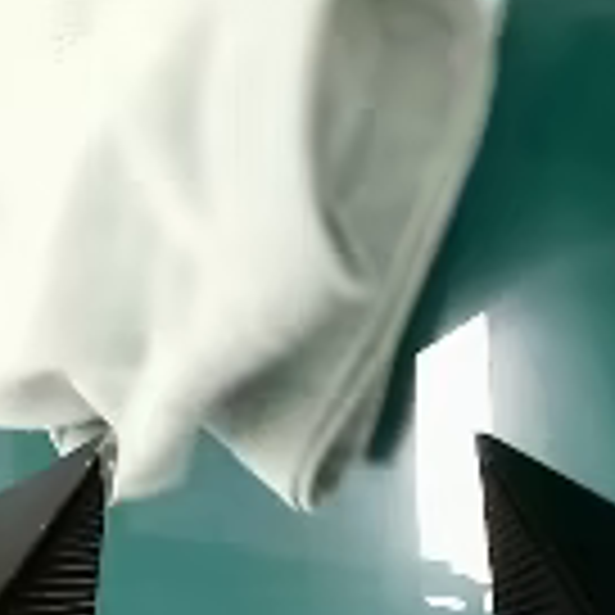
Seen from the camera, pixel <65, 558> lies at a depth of 14.1 cm.
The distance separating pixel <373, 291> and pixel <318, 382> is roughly 2.7 cm.
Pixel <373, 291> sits 24.4 cm from the camera.
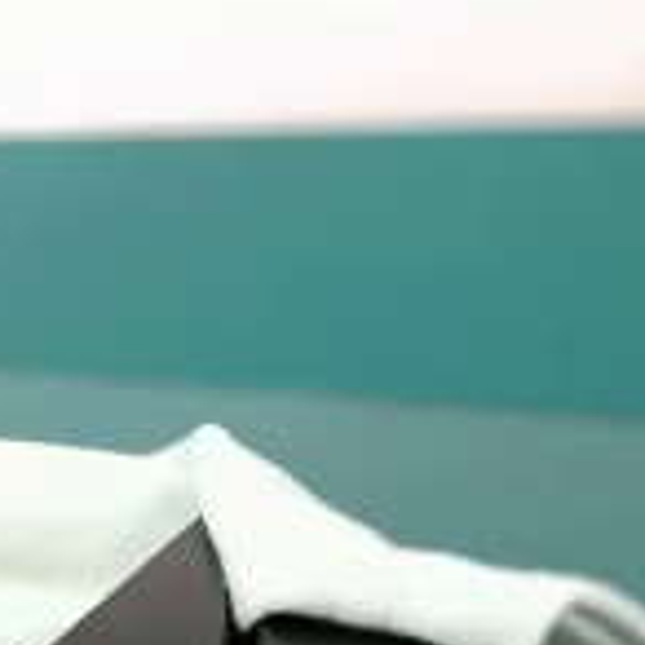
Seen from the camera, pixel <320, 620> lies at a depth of 11.7 cm.
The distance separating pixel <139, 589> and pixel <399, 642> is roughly 3.4 cm.
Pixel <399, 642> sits 11.1 cm from the camera.
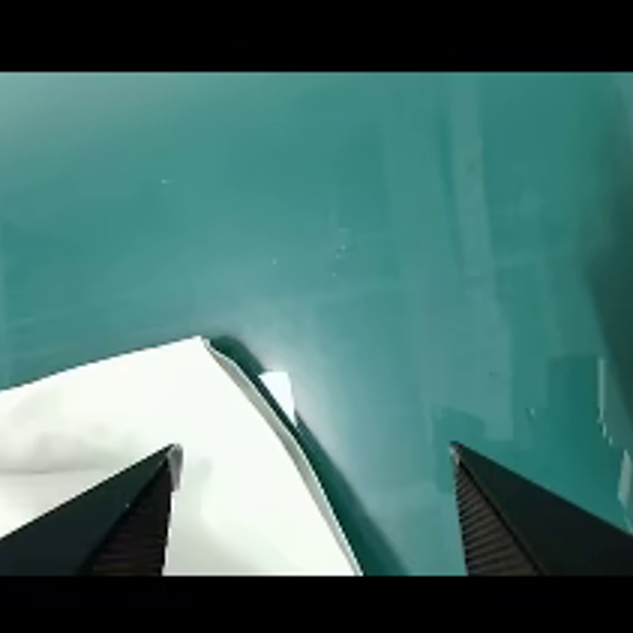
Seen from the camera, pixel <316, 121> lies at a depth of 33.4 cm.
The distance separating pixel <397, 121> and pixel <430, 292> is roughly 7.9 cm.
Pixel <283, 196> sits 33.6 cm from the camera.
